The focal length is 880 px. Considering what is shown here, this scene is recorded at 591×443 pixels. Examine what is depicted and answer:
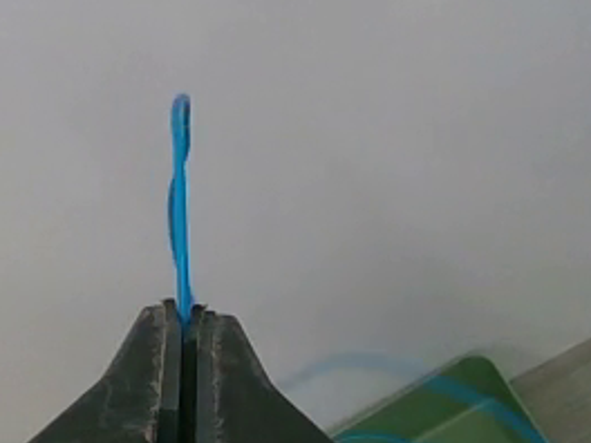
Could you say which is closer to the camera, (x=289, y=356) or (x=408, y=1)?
(x=408, y=1)

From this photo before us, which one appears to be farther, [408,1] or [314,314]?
[314,314]

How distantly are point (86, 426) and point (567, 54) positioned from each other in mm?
344

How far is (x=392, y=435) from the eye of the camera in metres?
0.555

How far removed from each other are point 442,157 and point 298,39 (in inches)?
4.22

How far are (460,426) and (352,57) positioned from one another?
0.991 feet

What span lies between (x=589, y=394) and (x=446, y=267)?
0.512 feet

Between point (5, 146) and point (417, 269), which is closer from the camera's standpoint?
point (5, 146)

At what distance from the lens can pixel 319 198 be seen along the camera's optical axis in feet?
1.313

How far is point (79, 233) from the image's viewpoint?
0.362 m

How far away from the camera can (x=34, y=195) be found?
34.0 centimetres

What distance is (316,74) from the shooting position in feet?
1.149

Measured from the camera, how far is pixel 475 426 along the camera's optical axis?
1.846 ft

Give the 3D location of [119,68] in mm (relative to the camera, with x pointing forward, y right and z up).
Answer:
(315, -64, 56)

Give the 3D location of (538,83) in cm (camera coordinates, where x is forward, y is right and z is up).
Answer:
(39.9, 10.6, 6.1)

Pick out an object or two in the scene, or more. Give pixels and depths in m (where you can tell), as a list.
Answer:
- blue cable (182,189)
- green bin (444,408): 0.558 m

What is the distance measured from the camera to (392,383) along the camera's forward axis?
533mm

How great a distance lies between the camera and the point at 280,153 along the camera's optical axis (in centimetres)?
37.2
